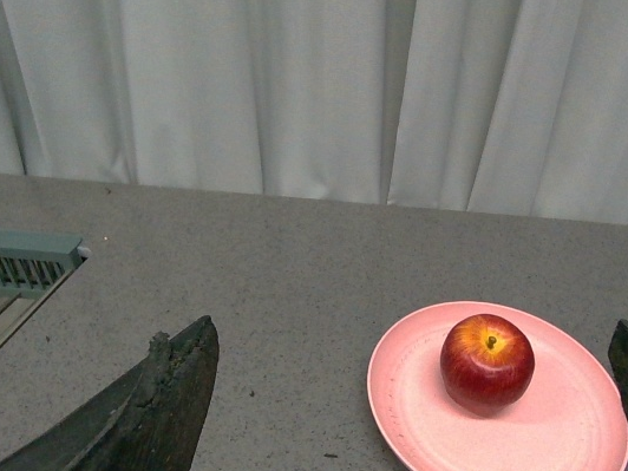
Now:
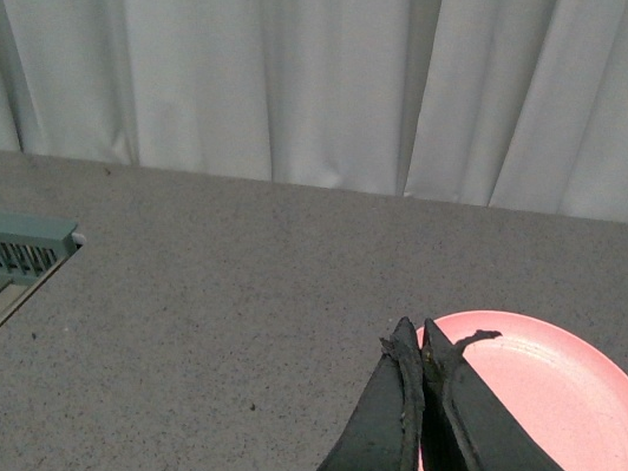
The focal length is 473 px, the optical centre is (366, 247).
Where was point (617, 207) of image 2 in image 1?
[586, 207]
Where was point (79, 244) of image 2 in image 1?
[84, 257]
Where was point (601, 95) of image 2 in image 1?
[563, 104]
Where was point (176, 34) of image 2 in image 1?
[171, 61]
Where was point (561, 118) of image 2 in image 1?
[527, 127]
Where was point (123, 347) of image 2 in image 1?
[131, 346]
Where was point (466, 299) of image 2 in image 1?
[446, 294]
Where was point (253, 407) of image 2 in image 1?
[252, 394]
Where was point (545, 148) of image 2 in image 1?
[515, 154]
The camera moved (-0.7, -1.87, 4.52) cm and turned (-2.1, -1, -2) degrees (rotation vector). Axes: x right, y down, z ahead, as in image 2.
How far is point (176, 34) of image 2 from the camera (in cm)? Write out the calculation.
In image 1: (171, 61)
Lens distortion: small
With the camera's turn undone = (171, 61) rotated by (2.1, 1, 2) degrees = (185, 35)
Disparity in x = 185 - 176 = 9 px, too small to triangulate
Depth ≈ 59.3 cm
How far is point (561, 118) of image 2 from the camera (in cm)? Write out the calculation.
In image 1: (527, 127)
Lens distortion: small
With the camera's turn undone = (527, 127) rotated by (2.1, 1, 2) degrees = (542, 114)
Disparity in x = 542 - 561 = -19 px
Pixels from centre = 542 - 366 = 176 px
Depth = (focal length · move right - pixels from centre · move ahead) / disparity = (473 · (-0.7) - 176 · 4.52) / (-19) = (-331.1 - 795.52) / (-19) = -1126.62 / (-19) = 59.3 cm
